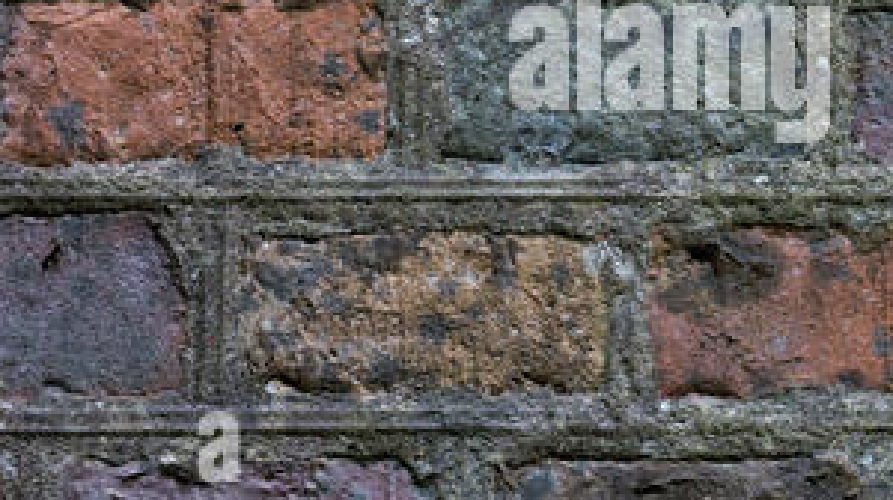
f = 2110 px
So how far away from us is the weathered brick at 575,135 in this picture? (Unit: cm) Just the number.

68.8

